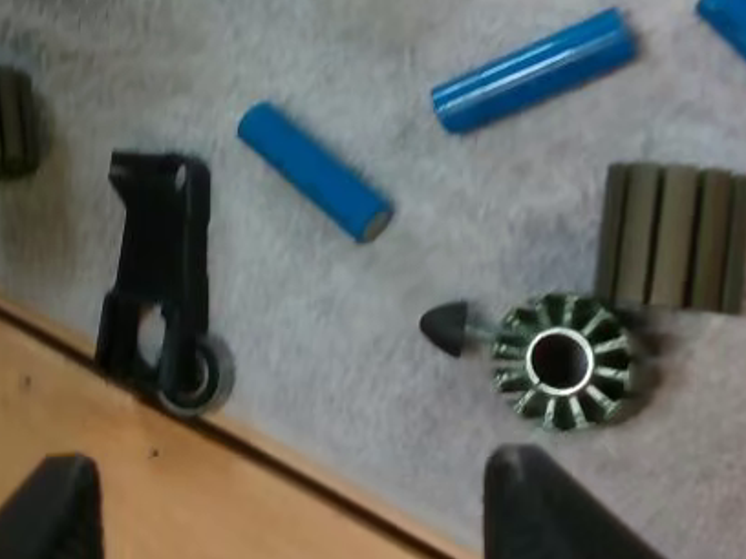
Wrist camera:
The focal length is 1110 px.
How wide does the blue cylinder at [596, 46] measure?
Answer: 1.8 cm.
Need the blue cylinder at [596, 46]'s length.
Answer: 6.5 cm.
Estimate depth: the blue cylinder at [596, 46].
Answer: 35.0 cm.
